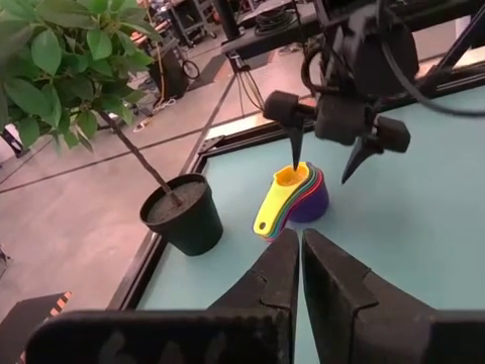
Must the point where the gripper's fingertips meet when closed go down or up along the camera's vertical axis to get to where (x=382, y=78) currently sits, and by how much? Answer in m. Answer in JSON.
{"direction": "up", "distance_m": 0.116}

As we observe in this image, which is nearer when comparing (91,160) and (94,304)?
(94,304)

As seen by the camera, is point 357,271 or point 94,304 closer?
point 357,271

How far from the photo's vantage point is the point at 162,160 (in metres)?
3.249

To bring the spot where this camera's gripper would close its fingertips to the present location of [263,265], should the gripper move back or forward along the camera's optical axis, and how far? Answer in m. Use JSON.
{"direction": "back", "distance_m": 0.032}

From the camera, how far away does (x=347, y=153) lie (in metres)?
0.589

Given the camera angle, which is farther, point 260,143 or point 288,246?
point 260,143

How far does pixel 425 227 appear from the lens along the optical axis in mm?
399

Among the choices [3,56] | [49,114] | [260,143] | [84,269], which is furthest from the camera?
[84,269]

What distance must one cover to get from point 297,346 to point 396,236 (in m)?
0.184

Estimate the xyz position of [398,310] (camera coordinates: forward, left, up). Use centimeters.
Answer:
(5.4, -2.7, -2.2)

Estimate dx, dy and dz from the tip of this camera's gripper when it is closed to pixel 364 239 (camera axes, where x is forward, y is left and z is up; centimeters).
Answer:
(31.7, -14.4, -5.8)

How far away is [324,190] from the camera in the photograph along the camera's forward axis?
1.596ft

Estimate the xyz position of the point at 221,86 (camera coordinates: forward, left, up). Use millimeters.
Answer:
(4306, 261, 1241)

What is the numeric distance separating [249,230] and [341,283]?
47.9cm

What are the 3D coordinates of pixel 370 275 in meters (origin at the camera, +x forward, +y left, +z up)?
(0.069, -0.028, -0.021)

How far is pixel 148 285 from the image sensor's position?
54.2 cm

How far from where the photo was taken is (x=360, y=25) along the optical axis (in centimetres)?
28.4

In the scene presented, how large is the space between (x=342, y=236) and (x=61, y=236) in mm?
2984

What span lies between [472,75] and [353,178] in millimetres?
331

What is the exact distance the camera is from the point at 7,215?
380.2 cm

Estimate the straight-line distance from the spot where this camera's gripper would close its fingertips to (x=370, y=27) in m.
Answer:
0.246

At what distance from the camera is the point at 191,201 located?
52.6cm

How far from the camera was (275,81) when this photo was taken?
3425 mm

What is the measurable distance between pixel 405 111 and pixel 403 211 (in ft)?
0.874

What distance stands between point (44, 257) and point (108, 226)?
0.574 m

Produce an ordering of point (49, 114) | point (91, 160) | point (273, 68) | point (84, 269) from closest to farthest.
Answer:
point (49, 114) → point (84, 269) → point (273, 68) → point (91, 160)
